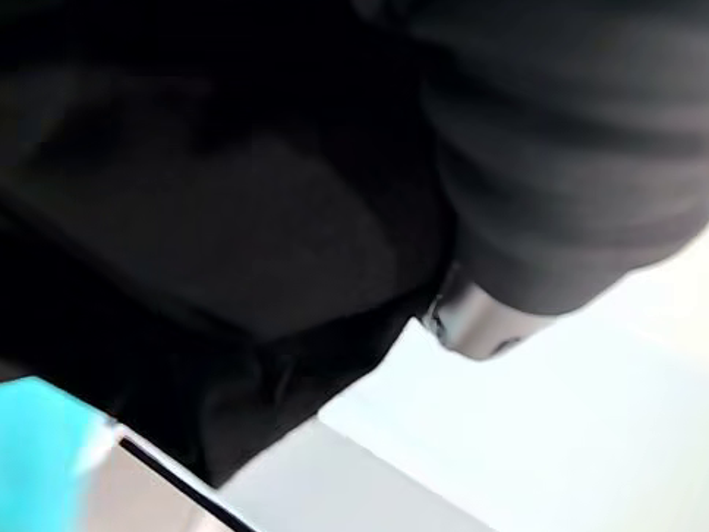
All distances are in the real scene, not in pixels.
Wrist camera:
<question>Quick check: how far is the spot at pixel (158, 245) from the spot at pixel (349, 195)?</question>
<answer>4 centimeters</answer>
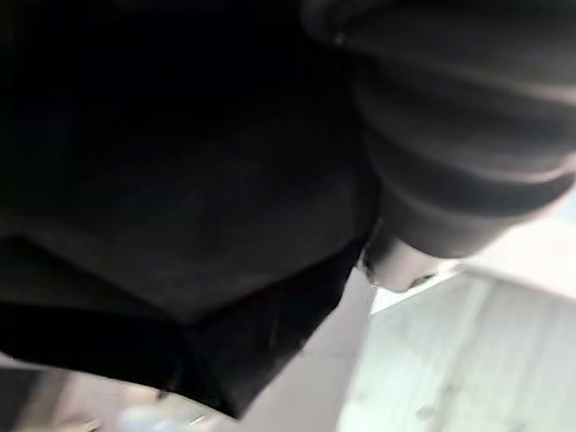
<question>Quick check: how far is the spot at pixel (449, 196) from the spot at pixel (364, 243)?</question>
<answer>3 centimeters</answer>
